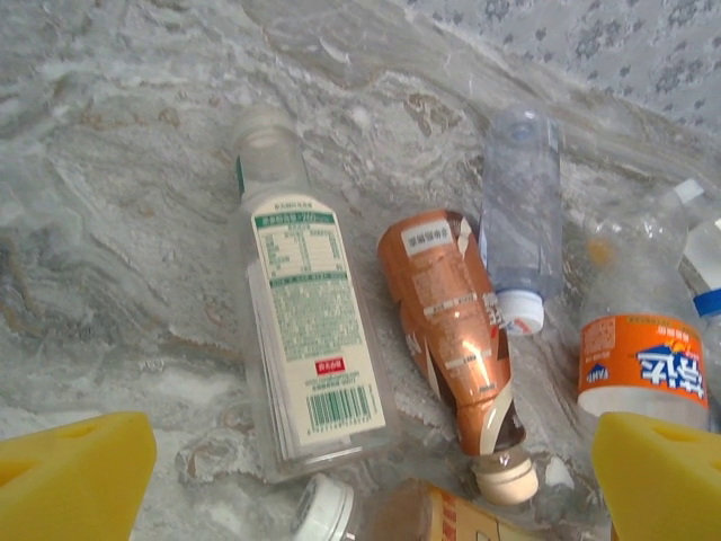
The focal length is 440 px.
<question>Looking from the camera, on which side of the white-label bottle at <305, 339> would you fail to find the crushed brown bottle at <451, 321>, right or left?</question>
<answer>left</answer>
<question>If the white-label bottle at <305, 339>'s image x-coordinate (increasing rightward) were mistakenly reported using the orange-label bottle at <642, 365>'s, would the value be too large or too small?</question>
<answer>too large</answer>
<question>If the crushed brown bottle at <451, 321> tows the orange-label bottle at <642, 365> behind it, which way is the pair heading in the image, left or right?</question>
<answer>left</answer>
